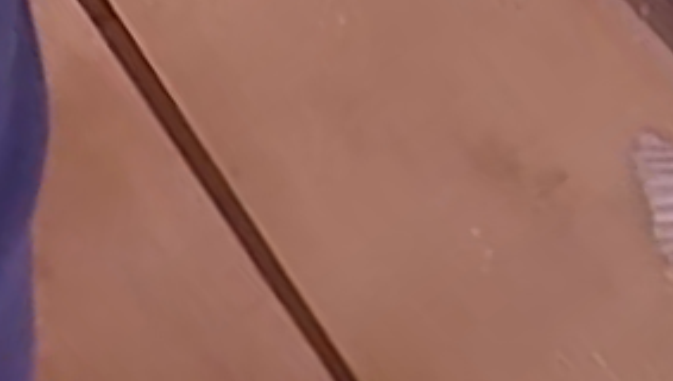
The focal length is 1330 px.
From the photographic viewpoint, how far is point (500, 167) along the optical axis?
0.536 metres

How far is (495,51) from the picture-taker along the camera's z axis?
0.558 metres

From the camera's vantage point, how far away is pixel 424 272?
20.25 inches

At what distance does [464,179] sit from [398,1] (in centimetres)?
9.8

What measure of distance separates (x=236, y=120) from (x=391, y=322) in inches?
4.43

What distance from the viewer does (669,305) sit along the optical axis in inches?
19.97

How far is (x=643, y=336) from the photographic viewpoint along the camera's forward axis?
0.501 metres

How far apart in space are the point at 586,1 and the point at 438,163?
4.07 inches

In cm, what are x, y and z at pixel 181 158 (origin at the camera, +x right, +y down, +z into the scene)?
(-6.2, -1.3, 55.2)

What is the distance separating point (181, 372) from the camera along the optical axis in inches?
19.89

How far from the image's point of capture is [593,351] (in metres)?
0.497

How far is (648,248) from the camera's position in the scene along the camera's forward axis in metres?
0.518

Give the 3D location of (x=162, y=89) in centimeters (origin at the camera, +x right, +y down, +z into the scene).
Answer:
(-7.1, -4.2, 56.9)

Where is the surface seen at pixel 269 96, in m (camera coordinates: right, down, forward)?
(-0.027, -0.039, 0.560)

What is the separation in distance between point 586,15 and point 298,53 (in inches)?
4.87

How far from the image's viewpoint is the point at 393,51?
0.566 meters

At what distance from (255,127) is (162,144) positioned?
1.48 inches
